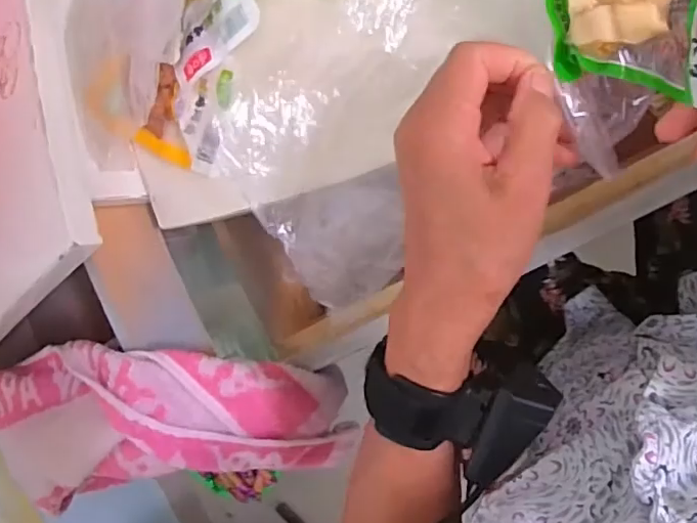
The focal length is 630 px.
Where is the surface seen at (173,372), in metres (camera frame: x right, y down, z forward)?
(-0.119, 0.072, 0.401)

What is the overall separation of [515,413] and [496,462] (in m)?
0.038

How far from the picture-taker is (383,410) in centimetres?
30.2

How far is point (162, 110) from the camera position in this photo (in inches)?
17.16

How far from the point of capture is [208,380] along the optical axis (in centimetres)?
40.9

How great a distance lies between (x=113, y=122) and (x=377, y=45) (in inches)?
8.99

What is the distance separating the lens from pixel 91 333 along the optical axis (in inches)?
22.97

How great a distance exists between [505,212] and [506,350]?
0.255m

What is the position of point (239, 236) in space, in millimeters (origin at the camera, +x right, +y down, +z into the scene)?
(-87, -18, 493)

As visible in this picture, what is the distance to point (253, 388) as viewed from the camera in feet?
1.385

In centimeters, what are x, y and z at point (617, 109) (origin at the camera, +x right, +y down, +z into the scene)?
(16.9, -9.7, 36.8)

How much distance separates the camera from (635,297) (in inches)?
19.25

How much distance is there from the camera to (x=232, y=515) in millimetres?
1480

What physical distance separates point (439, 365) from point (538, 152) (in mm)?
107

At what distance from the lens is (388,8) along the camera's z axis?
0.325 metres

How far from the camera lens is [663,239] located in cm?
45.8
